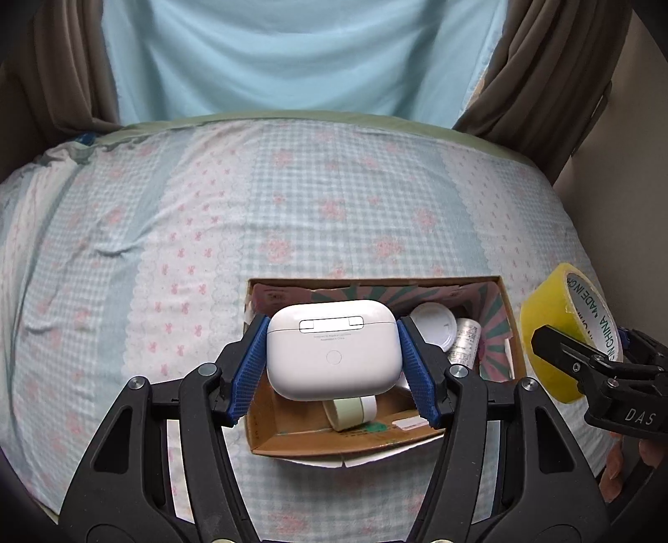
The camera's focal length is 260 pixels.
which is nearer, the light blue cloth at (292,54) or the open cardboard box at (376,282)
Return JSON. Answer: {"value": "open cardboard box"}
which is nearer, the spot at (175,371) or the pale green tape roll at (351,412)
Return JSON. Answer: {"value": "pale green tape roll at (351,412)"}
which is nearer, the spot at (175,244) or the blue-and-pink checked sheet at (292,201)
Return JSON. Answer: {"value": "spot at (175,244)"}
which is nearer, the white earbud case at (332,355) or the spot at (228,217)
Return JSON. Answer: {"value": "white earbud case at (332,355)"}
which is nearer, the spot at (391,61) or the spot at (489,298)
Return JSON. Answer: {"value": "spot at (489,298)"}
